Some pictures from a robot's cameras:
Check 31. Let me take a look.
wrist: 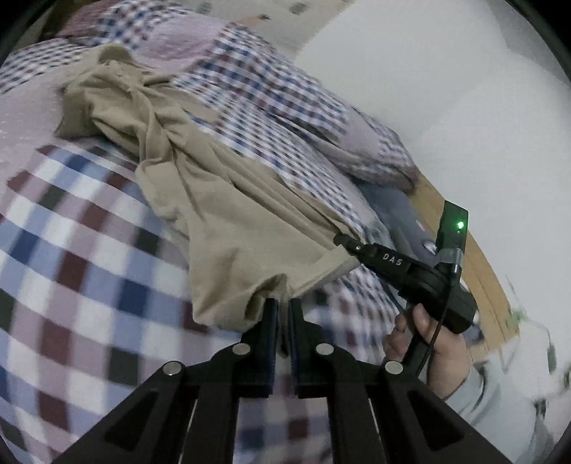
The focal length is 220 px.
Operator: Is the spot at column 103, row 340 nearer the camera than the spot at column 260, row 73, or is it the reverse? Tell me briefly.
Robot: the spot at column 103, row 340
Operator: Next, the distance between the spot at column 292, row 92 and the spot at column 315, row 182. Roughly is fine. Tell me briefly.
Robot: approx 0.39 m
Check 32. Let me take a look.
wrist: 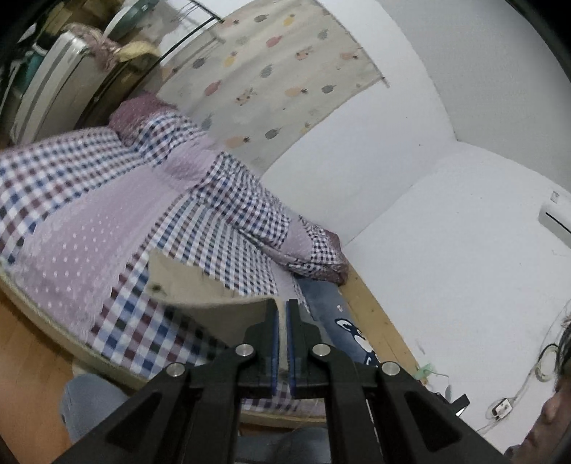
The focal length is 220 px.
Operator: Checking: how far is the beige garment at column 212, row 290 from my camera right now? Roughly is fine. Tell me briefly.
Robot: Approximately 0.69 m.
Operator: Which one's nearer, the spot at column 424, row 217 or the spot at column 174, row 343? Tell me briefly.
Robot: It looks like the spot at column 174, row 343 is nearer.
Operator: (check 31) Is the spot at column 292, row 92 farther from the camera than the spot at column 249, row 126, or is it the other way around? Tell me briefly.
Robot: It's the spot at column 292, row 92.
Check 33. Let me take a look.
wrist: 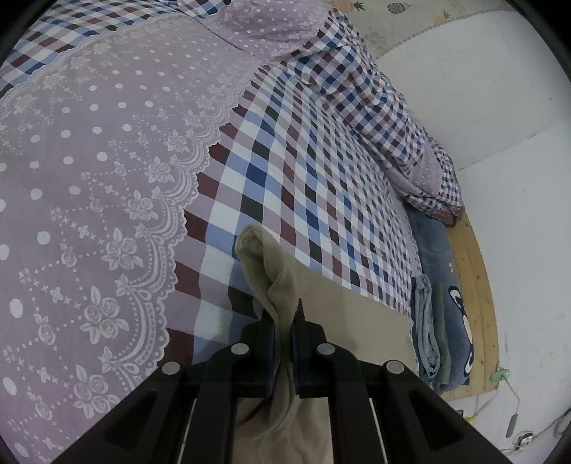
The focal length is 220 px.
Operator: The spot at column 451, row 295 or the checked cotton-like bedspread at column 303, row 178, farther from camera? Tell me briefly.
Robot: The spot at column 451, row 295 sits farther back.
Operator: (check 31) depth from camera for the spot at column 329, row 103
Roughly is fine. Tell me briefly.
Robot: I'd say 0.80 m.
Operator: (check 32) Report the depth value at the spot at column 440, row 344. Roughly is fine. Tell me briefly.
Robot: Approximately 0.98 m.
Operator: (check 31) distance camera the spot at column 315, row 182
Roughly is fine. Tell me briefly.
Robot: The spot at column 315, row 182 sits about 0.61 m away.
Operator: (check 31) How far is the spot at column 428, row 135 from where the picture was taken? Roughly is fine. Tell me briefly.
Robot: Depth: 1.33 m.
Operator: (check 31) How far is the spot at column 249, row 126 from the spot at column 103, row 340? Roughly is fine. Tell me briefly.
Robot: Close to 0.57 m.
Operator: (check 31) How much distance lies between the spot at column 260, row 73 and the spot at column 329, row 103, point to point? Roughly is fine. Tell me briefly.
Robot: Close to 0.32 m.
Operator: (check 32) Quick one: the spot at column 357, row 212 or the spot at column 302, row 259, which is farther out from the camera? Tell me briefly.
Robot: The spot at column 357, row 212 sits farther back.
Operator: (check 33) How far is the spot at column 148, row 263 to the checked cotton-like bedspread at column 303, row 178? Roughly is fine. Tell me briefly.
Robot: My estimate is 0.25 m.
